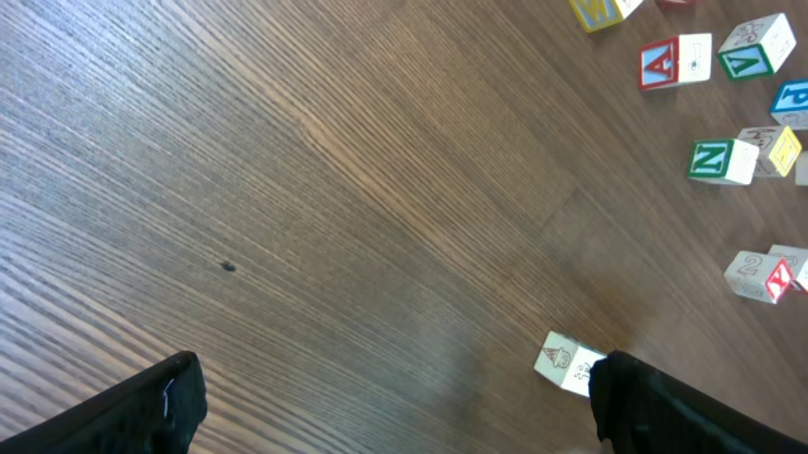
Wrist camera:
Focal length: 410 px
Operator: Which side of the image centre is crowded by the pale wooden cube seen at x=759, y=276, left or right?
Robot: right
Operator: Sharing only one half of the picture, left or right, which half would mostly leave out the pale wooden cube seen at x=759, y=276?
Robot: left
